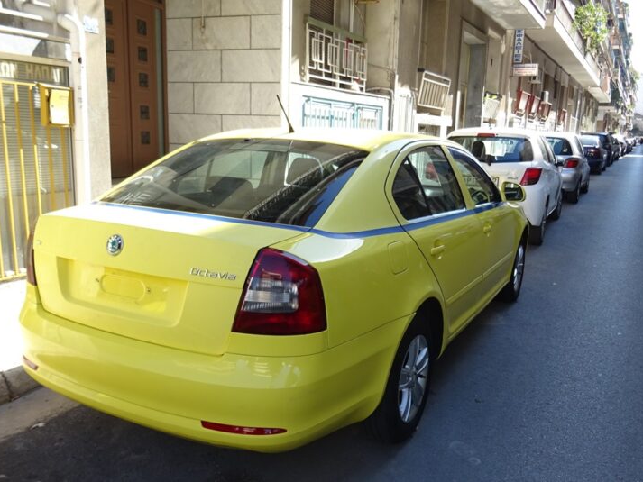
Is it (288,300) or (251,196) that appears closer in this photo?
(288,300)

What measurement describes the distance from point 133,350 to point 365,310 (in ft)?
3.32

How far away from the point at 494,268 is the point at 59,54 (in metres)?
4.75

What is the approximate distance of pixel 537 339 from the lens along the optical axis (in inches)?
195

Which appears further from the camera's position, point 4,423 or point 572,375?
point 572,375

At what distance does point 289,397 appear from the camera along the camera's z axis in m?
2.39

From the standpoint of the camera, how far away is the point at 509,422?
3534 mm

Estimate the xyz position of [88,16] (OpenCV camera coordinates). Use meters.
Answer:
(-2.41, -2.32, 6.39)

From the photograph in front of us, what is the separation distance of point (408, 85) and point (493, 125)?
8788 mm

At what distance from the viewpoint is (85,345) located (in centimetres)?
273

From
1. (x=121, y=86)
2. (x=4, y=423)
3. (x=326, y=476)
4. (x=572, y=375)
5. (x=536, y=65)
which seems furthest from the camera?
(x=536, y=65)

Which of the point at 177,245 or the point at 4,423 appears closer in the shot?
the point at 177,245

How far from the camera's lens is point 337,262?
2.59 m

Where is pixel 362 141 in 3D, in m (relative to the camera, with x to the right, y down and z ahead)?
(0.24, -0.56, 3.44)

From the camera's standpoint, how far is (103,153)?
668 centimetres

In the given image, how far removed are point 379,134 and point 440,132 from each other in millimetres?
13316

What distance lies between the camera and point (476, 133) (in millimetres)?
8979

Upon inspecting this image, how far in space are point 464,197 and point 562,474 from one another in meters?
1.93

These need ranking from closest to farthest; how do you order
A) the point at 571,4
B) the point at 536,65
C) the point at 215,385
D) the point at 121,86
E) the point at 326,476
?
the point at 215,385, the point at 326,476, the point at 121,86, the point at 536,65, the point at 571,4

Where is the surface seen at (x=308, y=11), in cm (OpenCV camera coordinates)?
(-21, -390, 1033)

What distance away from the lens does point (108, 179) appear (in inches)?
268

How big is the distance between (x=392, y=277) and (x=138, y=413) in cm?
129

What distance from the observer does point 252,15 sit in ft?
29.2
